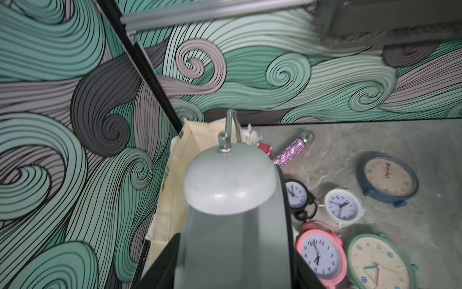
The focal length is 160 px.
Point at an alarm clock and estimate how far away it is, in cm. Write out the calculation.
Position in the image: (387, 179)
Edge pixels: (378, 200), (395, 158)
Span in the image = sqrt((395 - 378)^2 + (200 - 158)^2) = 45 px
Actual span: about 13.4 cm
Distance = focal length * actual span / span in the image = 160 * 13.4 / 45 = 47.6 cm
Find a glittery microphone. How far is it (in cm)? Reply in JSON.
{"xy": [305, 140], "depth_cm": 54.6}
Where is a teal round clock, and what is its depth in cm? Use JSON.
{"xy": [381, 268], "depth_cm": 35.6}
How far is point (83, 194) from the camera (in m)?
0.359
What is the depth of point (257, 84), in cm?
55.5
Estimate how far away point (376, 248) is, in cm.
37.5
